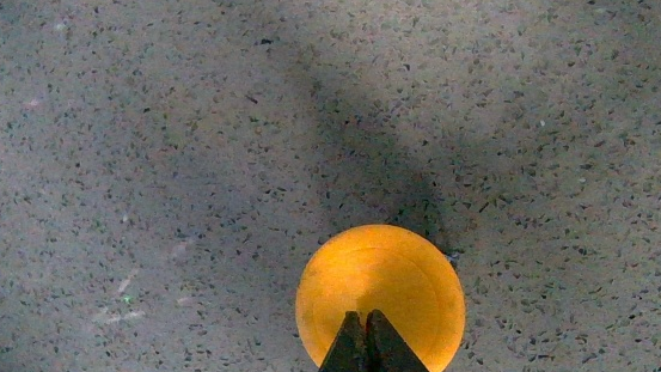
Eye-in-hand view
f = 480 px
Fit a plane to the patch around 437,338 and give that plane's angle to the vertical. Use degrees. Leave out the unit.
75
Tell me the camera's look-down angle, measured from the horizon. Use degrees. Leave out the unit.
74
